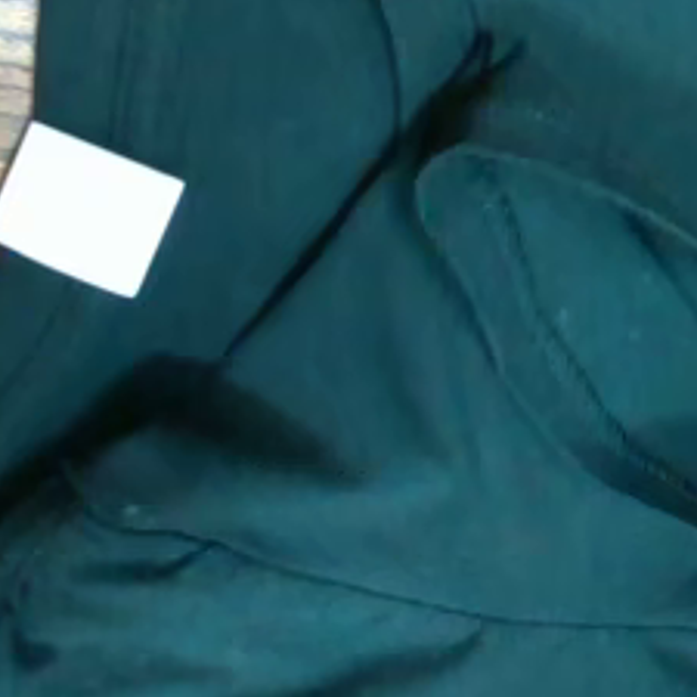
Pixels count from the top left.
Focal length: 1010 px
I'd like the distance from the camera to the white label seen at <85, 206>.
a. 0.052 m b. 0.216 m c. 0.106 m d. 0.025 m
b
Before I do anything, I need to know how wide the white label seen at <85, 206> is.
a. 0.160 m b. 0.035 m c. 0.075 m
b
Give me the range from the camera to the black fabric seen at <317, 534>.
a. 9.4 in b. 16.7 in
a
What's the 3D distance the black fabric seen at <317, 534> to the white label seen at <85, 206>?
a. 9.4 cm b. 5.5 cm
a
